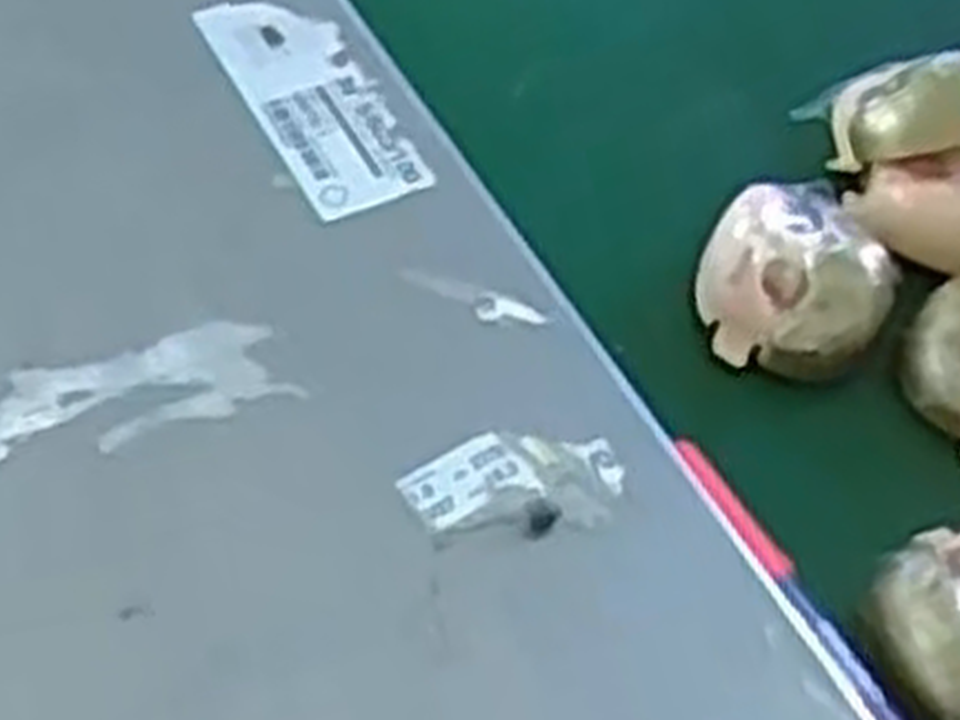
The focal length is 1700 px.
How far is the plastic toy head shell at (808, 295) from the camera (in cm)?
41.8
